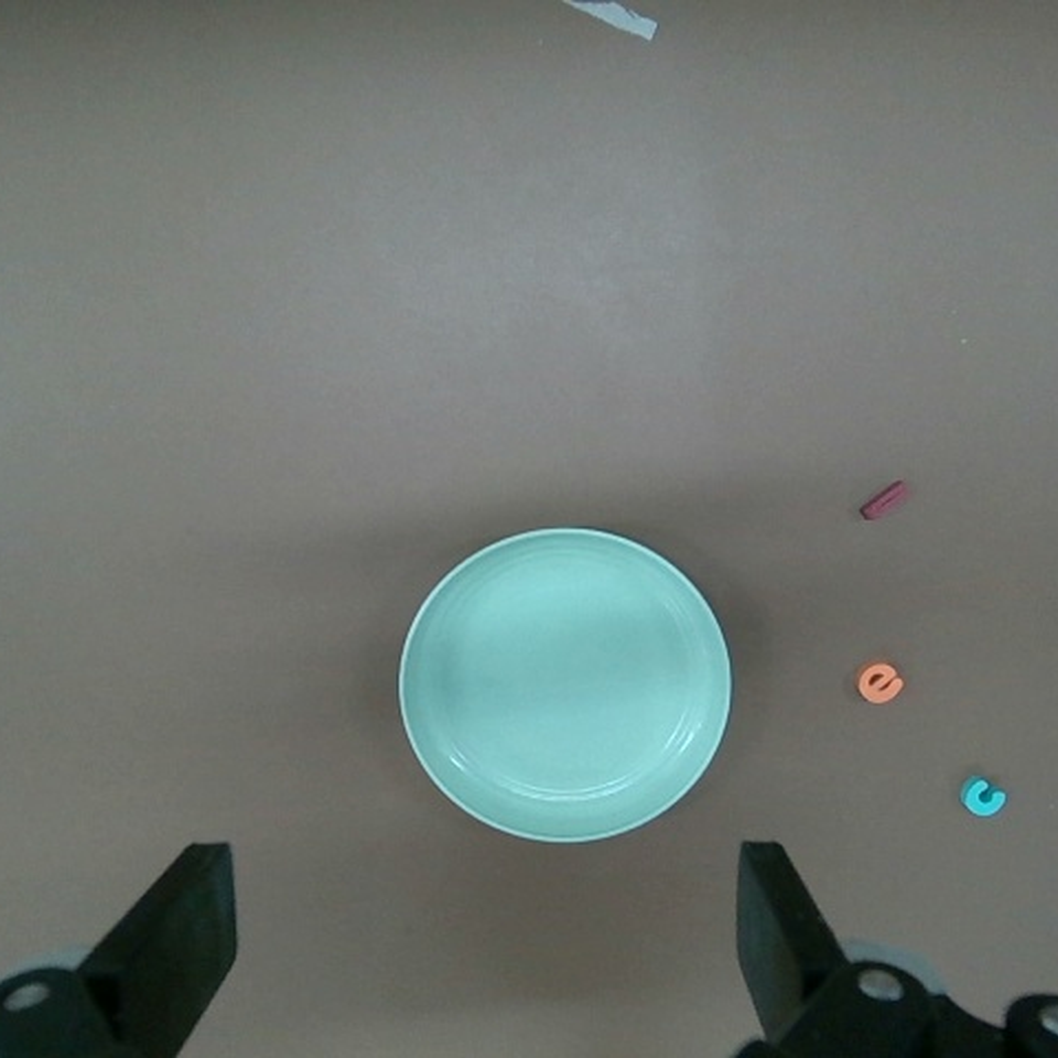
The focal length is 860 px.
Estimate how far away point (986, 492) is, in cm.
50.9
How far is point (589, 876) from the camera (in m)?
0.558
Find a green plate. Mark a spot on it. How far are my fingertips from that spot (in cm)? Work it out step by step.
Where the fingertips would meet: at (488, 861), depth ≈ 16.4 cm
Green plate: at (567, 671), depth ≈ 52.9 cm
Forward = object depth - fingertip depth = 52.9 - 16.4 = 36.5 cm
Right of the fingertips ≈ 2.6 cm
Down from the fingertips ≈ 2.0 cm
Distance = √(forward² + right² + down²) = √(36.5² + 2.6² + 2.0²) = 36.6 cm
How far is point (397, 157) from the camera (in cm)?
48.0
